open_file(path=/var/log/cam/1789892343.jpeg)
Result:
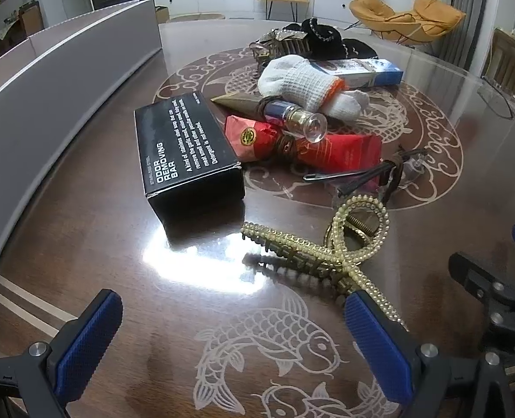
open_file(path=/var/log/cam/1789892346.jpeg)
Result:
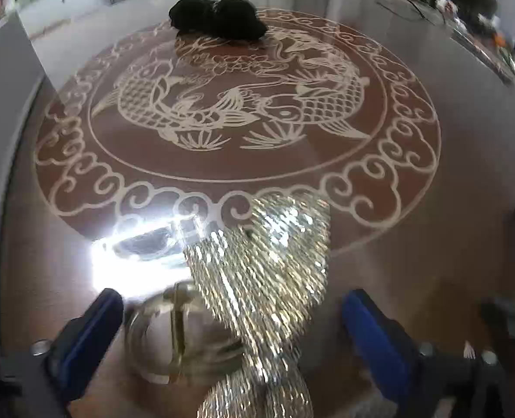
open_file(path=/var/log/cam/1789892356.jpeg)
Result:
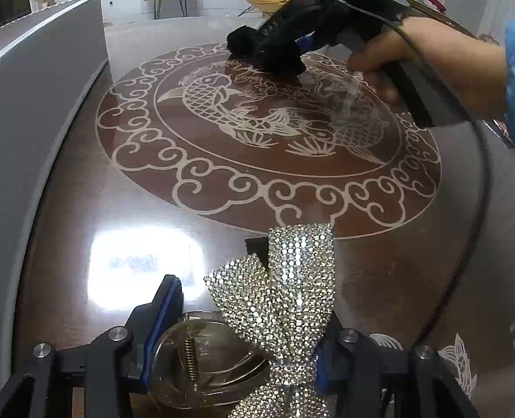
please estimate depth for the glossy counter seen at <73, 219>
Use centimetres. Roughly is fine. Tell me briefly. About 15 cm from the camera.
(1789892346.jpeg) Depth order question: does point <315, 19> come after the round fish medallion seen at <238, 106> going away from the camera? yes
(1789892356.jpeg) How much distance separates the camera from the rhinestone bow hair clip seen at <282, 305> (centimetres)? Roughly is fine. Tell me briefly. Roughly 9 cm from the viewpoint.
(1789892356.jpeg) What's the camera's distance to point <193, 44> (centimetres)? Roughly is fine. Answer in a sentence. I'd say 34 cm.
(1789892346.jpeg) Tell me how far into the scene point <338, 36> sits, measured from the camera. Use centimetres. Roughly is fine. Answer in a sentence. The depth is 25 cm.
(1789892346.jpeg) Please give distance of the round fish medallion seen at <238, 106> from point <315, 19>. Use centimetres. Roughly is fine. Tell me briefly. Roughly 22 cm.
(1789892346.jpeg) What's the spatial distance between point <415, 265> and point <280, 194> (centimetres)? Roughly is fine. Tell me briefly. Roughly 9 cm in a straight line.
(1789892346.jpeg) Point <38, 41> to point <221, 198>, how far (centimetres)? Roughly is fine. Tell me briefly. 56 cm
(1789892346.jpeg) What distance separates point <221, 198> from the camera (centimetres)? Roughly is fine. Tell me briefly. Estimated at 15 cm.
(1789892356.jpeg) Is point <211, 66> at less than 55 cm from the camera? yes
